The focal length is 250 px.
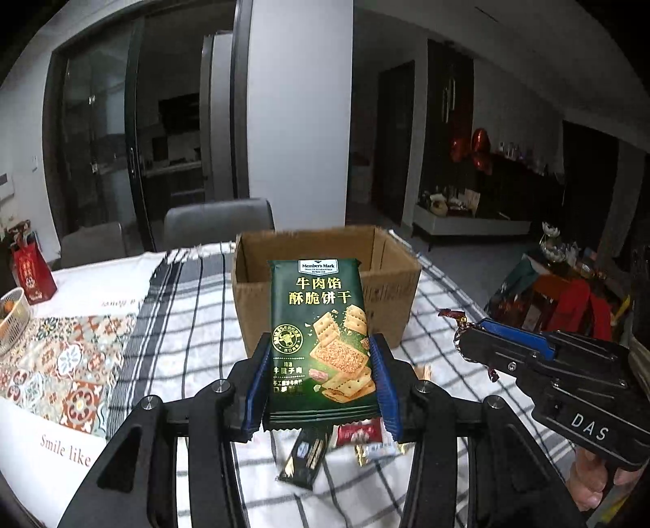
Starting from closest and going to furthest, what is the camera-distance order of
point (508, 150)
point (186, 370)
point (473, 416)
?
point (473, 416) → point (186, 370) → point (508, 150)

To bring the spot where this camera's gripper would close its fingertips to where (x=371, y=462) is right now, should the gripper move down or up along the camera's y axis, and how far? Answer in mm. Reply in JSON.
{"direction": "down", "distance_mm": 181}

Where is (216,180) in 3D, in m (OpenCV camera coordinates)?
(-0.698, -0.631, 1.462)

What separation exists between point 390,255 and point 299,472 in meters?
0.329

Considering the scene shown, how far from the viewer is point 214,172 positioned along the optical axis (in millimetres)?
1432

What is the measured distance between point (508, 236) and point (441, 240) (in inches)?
48.61

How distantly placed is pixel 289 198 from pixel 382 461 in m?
1.428

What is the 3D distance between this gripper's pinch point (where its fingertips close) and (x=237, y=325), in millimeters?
332

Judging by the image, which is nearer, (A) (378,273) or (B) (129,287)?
(A) (378,273)

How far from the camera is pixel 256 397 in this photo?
0.258ft

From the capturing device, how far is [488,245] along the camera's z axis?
2.635m

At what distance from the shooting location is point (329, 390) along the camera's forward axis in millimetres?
98

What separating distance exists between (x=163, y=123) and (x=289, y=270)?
3.912 m

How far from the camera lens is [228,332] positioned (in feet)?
1.321

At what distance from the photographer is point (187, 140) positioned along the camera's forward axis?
9.128 ft

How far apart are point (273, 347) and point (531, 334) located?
6.00 inches

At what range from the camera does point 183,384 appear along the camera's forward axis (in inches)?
11.90

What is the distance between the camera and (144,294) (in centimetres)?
47.9

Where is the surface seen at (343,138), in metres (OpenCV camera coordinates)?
(0.128, -0.817, 1.320)

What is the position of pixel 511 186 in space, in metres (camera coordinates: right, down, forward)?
(2.468, -1.169, 2.401)

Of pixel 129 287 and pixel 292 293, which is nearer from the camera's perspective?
pixel 292 293

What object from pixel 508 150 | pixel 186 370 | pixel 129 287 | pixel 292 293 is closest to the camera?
pixel 292 293

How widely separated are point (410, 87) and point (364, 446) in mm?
3146

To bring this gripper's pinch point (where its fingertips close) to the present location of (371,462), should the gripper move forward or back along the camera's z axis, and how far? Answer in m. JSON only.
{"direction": "forward", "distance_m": 0.096}

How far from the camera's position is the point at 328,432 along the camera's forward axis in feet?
0.834

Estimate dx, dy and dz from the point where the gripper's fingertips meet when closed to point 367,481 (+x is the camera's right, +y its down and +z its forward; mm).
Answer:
(50, 193, 74)

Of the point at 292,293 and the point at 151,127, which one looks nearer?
the point at 292,293
